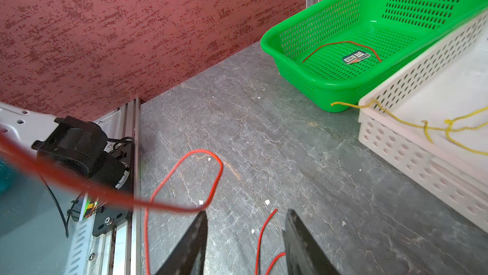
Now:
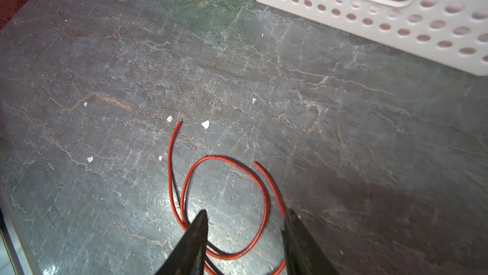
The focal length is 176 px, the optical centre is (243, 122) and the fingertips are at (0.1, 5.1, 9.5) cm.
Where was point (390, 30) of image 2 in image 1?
out of view
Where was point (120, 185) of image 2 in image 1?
[216, 236]
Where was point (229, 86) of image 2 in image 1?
[322, 200]
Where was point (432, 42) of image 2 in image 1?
out of view
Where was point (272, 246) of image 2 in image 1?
out of view
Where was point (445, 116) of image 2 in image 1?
out of view
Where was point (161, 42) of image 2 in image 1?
[274, 139]
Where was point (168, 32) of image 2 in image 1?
[281, 134]
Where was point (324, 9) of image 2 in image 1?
[425, 178]
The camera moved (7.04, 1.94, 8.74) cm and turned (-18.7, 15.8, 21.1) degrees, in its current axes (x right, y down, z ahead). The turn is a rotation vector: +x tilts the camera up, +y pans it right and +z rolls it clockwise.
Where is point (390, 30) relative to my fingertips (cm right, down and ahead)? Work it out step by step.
Match in image 1: out of view, so can't triangulate
Depth by eye ≈ 15.7 cm
Right of the camera ≈ 13.2 cm
Down from the camera ≈ -7.6 cm
Offset = (right, down, depth) - fingertips = (13.2, -7.6, 15.7) - (0.1, 5.1, 9.5) = (13.1, -12.7, 6.2) cm
Between the fingers? no
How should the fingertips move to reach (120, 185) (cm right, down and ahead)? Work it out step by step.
Match in image 1: (216, 236)
Lens distortion: small
Without the rotation = (216, 236) rotated by (18.7, -15.8, -21.1) degrees = (202, 181)
Shift in x = 202 - 120 = 82 px
Pixels from centre = 202 - 243 = -41 px
Depth = (focal length × move right - pixels from centre × move ahead) / shift = (176 × 7.04 - (-41) × 8.74) / 82 = (1239.04 - (-358.34)) / 82 = 1597.38 / 82 = 19.5 cm
Right of the camera ≈ -13.6 cm
Down from the camera ≈ 6.6 cm
Offset = (right, down, depth) - fingertips = (-13.6, 6.6, 19.5) - (0.1, 5.1, 9.5) = (-13.7, 1.5, 10.0) cm
Between the fingers? no
